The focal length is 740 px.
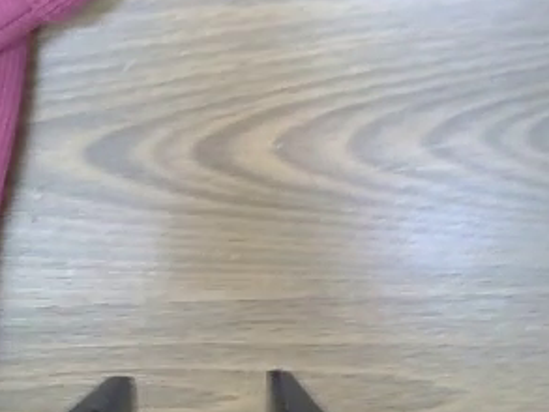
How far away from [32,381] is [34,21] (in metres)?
0.10

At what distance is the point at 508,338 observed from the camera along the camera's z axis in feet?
0.71

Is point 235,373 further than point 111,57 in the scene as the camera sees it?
Yes

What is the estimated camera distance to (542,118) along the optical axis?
20.1 centimetres

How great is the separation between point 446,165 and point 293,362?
7.0 centimetres

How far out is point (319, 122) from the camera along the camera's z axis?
200mm

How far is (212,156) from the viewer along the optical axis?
20.1 centimetres

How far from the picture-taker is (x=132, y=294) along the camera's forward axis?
210 millimetres

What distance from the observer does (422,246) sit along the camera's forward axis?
0.21m

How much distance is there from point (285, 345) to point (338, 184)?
50mm

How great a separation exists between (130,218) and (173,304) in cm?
2.8

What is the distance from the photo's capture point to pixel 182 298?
0.692ft

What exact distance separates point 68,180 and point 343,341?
91 mm

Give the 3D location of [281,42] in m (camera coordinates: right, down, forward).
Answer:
(0.002, -0.041, 0.195)

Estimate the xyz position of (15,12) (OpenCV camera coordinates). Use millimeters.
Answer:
(-66, -49, 191)

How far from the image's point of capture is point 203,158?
0.661 feet

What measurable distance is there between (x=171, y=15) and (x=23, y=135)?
0.05 metres

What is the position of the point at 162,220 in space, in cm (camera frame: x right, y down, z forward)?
(-3.1, 0.4, 20.5)

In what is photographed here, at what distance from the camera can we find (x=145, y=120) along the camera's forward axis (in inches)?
7.82
